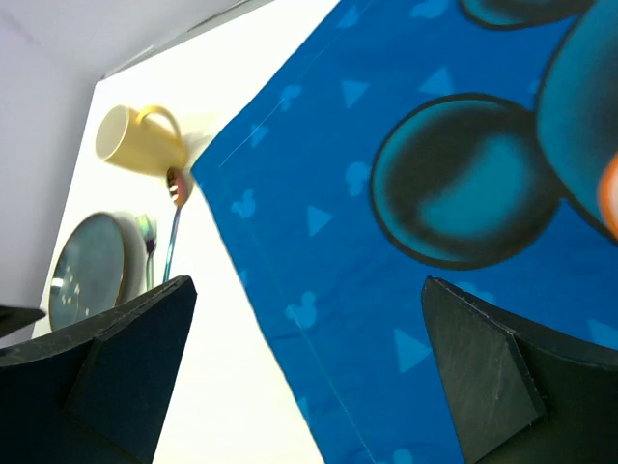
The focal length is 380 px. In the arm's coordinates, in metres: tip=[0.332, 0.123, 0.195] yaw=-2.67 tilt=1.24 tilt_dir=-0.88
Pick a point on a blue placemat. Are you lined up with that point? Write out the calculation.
Blue placemat: pixel (333, 261)
Going straight down, the gripper lands at: (441, 318)
Gap right in the picture ≈ -0.094 m
Gap up in the picture ≈ 0.059 m
Picture right, in the arm's axes = (cos(yaw), sin(yaw)) = (cos(-2.67), sin(-2.67)) = (-0.891, -0.454)
Picture up, in the arm's axes = (-sin(yaw), cos(yaw)) = (0.454, -0.891)
Move = gap right × picture right + gap up × picture up = -0.094 × (-0.891, -0.454) + 0.059 × (0.454, -0.891) = (0.111, -0.010) m
Target = tip + move = (0.332, 0.123) + (0.111, -0.010) = (0.443, 0.113) m
Distance to move = √(0.111² + (-0.010)²) = 0.111 m
Lined up (within 0.02 m)? 0.111 ≥ 0.02, so no
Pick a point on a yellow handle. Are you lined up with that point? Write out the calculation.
Yellow handle: pixel (153, 108)
Going straight down, the gripper lands at: (441, 318)
Gap right in the picture ≈ -0.299 m
Gap up in the picture ≈ 0.266 m
Picture right, in the arm's axes = (cos(yaw), sin(yaw)) = (cos(-2.67), sin(-2.67)) = (-0.891, -0.454)
Picture up, in the arm's axes = (-sin(yaw), cos(yaw)) = (0.454, -0.891)
Move = gap right × picture right + gap up × picture up = -0.299 × (-0.891, -0.454) + 0.266 × (0.454, -0.891) = (0.387, -0.101) m
Target = tip + move = (0.332, 0.123) + (0.387, -0.101) = (0.719, 0.022) m
Distance to move = √(0.387² + (-0.101)²) = 0.400 m
Lined up (within 0.02 m)? 0.400 ≥ 0.02, so no
